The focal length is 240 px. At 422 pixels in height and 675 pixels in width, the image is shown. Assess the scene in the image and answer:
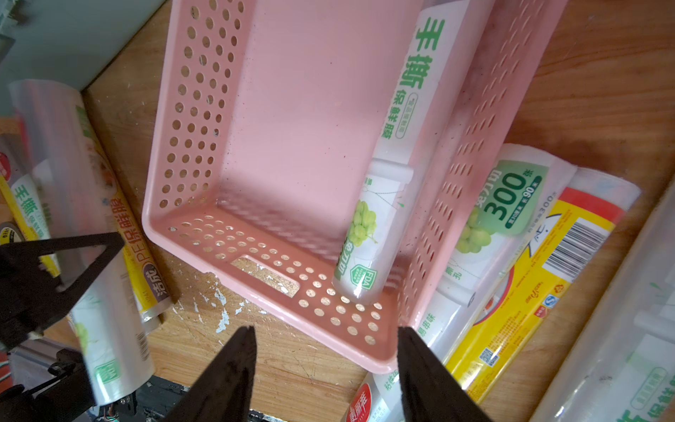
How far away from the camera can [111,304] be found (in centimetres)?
21.7

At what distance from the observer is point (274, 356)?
30.6cm

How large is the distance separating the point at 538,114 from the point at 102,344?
42.4 centimetres

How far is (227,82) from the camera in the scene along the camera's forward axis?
0.25 metres

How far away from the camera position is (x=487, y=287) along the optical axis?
181 mm

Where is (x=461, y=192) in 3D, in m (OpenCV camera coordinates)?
(0.080, -0.012, 0.157)

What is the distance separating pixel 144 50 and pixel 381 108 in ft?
1.03

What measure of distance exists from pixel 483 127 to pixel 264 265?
20.8 cm

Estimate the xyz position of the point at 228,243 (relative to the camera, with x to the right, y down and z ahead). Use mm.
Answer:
(-111, 31, 240)

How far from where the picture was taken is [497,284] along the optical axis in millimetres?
181

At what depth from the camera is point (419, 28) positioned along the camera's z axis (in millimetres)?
174

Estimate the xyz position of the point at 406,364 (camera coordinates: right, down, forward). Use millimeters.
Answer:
(25, 53, 89)

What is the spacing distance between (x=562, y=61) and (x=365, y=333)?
0.25 m

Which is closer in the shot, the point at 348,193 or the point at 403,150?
the point at 403,150

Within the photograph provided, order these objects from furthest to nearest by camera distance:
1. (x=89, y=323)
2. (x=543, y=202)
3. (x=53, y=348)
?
(x=53, y=348) > (x=89, y=323) > (x=543, y=202)

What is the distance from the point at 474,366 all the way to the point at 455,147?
0.17 metres

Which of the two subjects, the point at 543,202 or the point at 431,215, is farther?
the point at 431,215

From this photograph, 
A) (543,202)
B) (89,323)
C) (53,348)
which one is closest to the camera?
(543,202)

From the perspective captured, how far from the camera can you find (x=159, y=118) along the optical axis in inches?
7.81

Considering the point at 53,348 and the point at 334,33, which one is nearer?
the point at 334,33

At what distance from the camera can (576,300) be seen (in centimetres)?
20.8

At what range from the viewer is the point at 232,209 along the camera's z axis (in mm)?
288

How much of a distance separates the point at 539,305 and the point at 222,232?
28.8 cm
